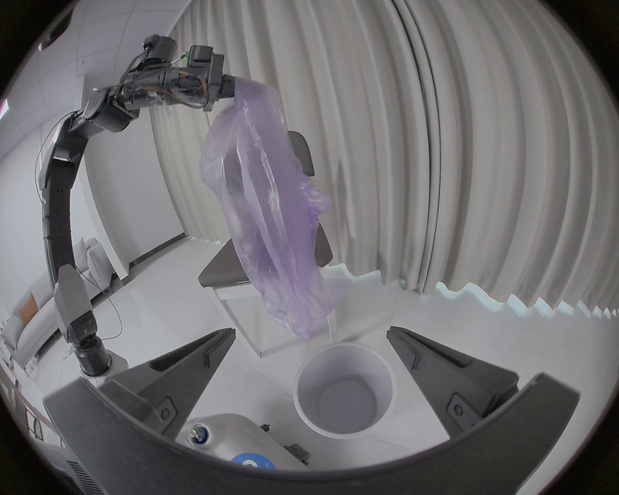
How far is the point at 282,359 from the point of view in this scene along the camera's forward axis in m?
0.591

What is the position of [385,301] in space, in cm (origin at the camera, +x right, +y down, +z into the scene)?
(37.7, 26.7, 76.4)

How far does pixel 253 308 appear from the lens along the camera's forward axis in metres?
0.883

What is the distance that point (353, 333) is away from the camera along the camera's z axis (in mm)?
651

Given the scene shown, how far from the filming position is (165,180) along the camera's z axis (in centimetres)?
210.8

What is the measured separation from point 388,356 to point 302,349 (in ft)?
1.118

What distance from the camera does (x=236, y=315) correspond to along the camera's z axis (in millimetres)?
850

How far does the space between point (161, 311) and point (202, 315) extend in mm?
459

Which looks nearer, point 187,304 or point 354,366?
point 354,366

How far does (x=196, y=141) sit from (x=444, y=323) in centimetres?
226.2

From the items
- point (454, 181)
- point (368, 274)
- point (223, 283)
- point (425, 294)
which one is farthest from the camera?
point (368, 274)

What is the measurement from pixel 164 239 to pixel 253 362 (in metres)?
2.885

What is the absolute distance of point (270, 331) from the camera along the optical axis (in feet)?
2.388

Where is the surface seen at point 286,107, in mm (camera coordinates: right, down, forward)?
(-111, -693, 669)

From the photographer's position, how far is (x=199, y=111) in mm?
1034

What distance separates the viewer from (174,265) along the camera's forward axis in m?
1.628

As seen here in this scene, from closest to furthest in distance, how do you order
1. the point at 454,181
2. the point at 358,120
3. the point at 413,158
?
the point at 454,181 → the point at 413,158 → the point at 358,120

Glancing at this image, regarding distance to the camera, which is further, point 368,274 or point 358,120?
point 368,274

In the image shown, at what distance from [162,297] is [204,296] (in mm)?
501

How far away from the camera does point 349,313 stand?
74.7cm

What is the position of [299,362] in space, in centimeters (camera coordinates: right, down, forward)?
(-3.7, 45.1, 57.3)

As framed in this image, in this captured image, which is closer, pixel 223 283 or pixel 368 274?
pixel 223 283

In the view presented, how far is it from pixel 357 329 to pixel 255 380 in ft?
1.519
